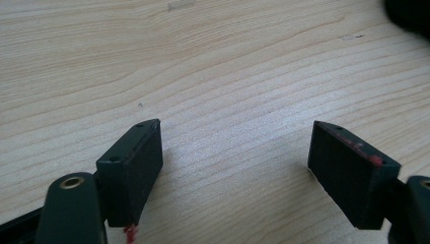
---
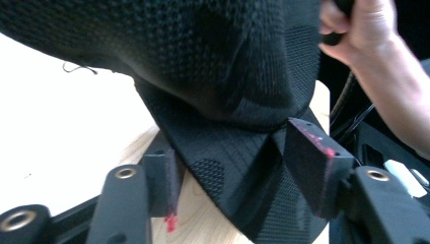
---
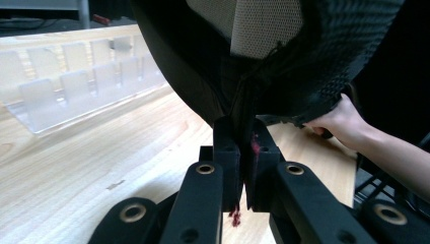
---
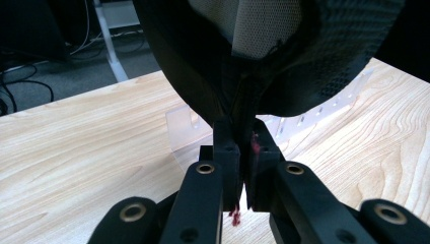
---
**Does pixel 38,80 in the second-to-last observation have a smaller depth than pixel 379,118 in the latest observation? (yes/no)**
Yes.

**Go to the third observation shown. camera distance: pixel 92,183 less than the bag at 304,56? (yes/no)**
No.

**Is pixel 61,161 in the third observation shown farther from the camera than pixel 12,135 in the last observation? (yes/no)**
No.

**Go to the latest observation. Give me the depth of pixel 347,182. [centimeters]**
25.7

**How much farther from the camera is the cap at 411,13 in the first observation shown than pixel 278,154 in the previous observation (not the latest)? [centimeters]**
7.7

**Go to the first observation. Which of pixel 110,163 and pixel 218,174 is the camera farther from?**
pixel 218,174

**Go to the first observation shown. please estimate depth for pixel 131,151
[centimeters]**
6.6

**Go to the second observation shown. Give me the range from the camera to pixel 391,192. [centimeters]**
5.5

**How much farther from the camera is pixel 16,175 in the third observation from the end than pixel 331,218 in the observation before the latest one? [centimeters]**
10.0

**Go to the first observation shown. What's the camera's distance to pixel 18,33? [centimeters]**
14.3

